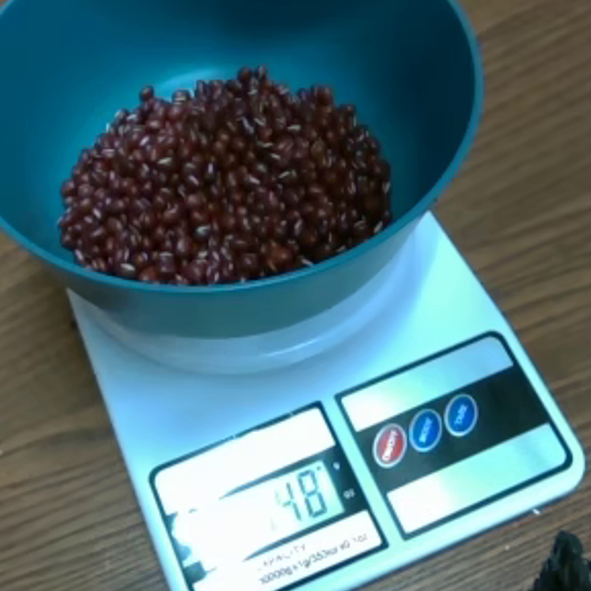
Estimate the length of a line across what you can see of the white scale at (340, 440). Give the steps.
Real span ≈ 15.1 cm
Edge pixels: (129, 476), (518, 344)
Apparent span = √((518 - 129)² + (476 - 344)²) = 411 px
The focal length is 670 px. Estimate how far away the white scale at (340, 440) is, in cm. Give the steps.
Depth = focal length · real span / apparent span = 670 · 15.1 / 411 = 24.6 cm
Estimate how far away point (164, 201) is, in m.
0.245
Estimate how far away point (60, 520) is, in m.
0.251
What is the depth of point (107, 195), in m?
0.253
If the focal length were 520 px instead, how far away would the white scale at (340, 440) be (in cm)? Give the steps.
Depth = focal length · real span / apparent span = 520 · 15.1 / 411 = 19.1 cm
